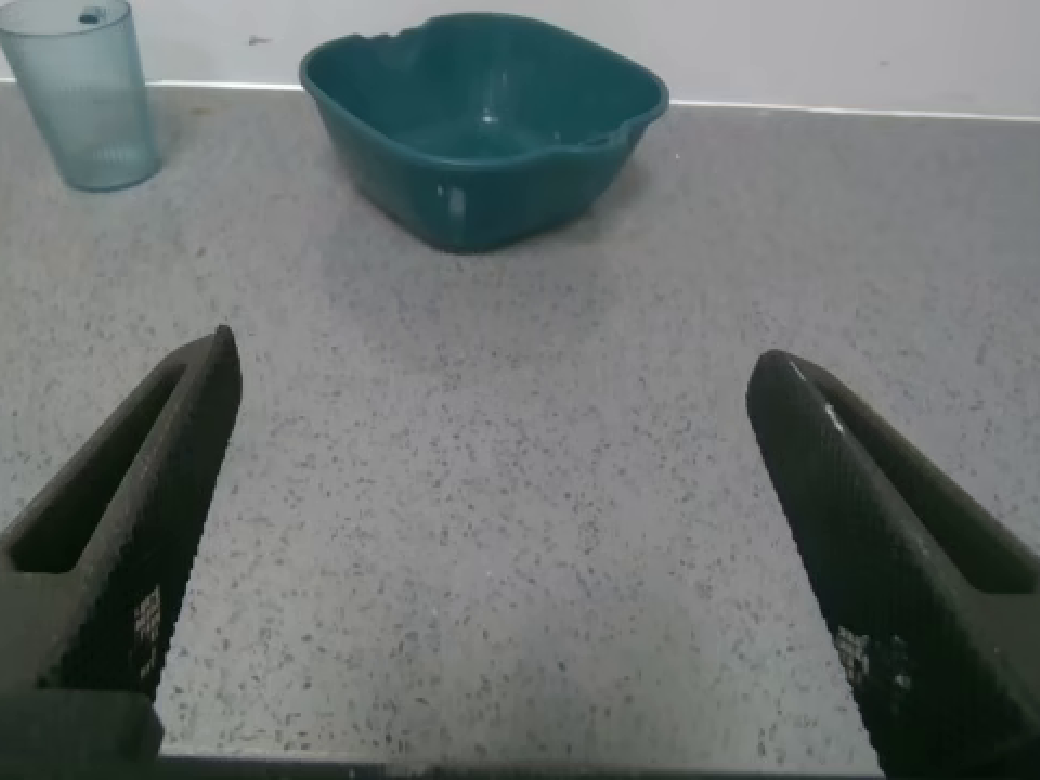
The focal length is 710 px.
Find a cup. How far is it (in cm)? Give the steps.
Location: (66, 40)
Edges: (26, 102), (143, 80)
Size in pixels = sqrt((143 - 26)^2 + (102 - 80)^2) = 119 px
Real size ≈ 7.4 cm
Distance = focal length * real size / size in pixels = 710 * 7.4 / 119 = 44.2 cm
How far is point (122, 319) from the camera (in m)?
0.41
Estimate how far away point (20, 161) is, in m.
0.53
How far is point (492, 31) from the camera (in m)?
0.54
